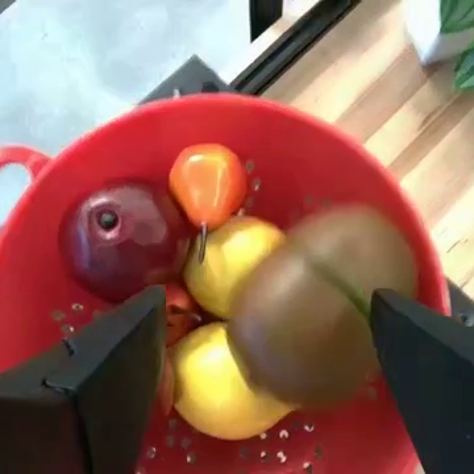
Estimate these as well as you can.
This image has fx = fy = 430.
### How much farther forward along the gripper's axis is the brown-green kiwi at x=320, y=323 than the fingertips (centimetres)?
1.6 cm

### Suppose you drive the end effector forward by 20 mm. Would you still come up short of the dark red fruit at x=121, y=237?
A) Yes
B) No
A

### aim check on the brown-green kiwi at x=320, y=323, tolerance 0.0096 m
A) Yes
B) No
B

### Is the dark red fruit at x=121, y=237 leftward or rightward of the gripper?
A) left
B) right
A

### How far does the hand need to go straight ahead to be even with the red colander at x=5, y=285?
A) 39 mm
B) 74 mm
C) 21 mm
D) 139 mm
A

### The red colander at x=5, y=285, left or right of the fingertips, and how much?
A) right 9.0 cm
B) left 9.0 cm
B

